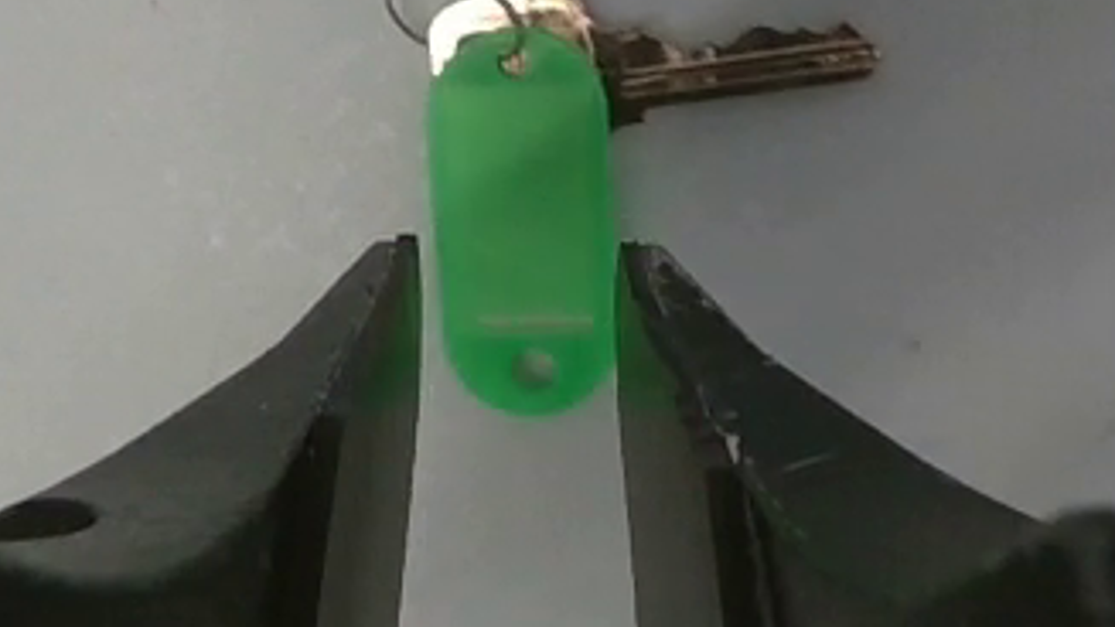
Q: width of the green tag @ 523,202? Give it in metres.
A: Looks like 0.021 m.
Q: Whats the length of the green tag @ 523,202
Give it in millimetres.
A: I make the green tag @ 523,202 about 46 mm.
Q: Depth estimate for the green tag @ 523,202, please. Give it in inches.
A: I'd estimate 6.2 in.
